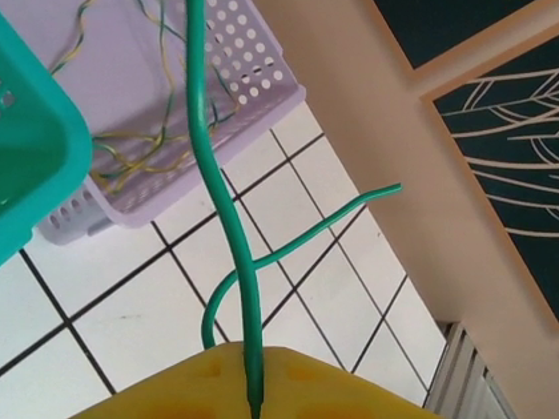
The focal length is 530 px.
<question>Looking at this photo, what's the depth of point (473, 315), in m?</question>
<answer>Approx. 0.705 m</answer>
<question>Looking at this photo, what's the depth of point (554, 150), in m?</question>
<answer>Approx. 0.579 m</answer>
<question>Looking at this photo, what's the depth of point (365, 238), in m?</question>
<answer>Approx. 0.616 m</answer>
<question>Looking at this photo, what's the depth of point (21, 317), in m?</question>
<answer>Approx. 0.304 m</answer>
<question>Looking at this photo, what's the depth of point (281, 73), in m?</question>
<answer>Approx. 0.462 m</answer>
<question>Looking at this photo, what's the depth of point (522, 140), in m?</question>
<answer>Approx. 0.590 m</answer>
